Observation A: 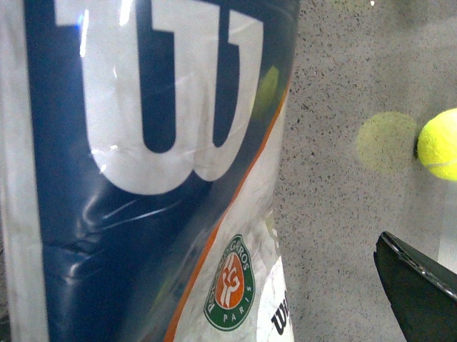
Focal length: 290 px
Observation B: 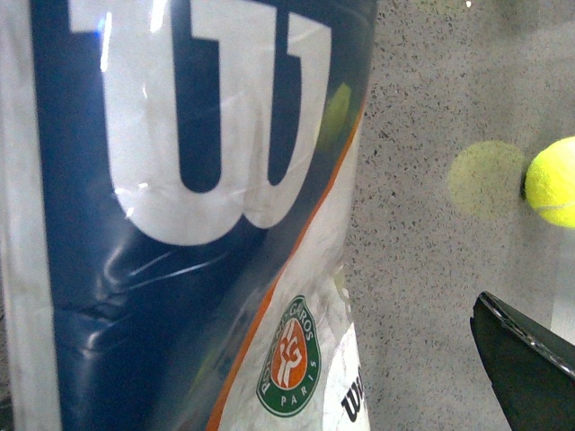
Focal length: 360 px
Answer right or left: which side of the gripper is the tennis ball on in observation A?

Right.

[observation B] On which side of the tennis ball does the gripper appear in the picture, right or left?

Left.

